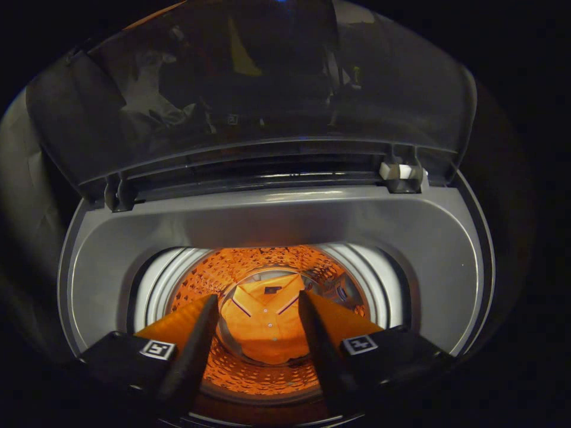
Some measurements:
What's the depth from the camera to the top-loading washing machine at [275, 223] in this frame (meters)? 0.137 m.
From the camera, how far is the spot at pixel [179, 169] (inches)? 4.9 in.
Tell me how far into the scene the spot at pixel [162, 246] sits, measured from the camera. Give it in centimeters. 15.4 cm.
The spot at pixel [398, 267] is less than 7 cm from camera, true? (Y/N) N.
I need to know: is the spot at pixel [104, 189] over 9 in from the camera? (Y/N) N.
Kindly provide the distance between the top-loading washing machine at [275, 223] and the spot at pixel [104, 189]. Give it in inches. 6.1 in.
